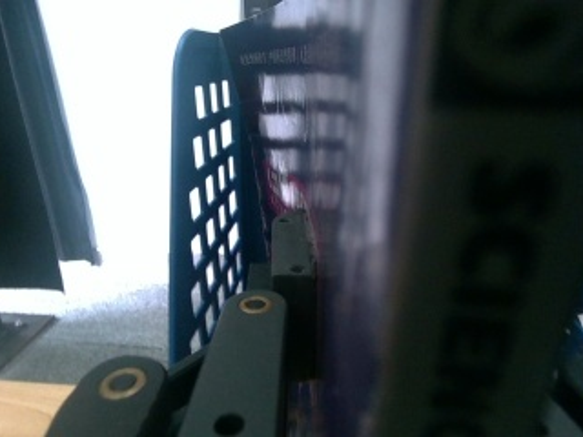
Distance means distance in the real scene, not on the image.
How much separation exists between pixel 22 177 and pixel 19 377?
604 mm

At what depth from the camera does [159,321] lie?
4.711ft

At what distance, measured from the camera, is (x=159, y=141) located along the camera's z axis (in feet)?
5.193

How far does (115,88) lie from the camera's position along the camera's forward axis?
4.925ft

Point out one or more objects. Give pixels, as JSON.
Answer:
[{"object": "crate wall", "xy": [204, 182]}]

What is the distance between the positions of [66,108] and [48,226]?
534 mm

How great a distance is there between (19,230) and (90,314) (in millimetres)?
419

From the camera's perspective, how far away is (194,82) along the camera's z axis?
5.98 inches

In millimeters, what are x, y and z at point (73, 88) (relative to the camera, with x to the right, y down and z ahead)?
(-831, -497, 1495)

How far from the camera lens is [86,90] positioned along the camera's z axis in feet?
4.923

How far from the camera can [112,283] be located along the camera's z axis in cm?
167.8

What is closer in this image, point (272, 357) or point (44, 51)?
point (272, 357)

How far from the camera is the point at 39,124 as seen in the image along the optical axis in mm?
1414

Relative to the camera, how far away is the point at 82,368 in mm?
1218

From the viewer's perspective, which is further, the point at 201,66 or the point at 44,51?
the point at 44,51

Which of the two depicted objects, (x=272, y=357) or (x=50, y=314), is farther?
(x=50, y=314)

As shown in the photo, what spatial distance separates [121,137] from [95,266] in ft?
2.072

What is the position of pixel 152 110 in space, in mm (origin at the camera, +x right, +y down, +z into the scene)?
(-543, -423, 1536)
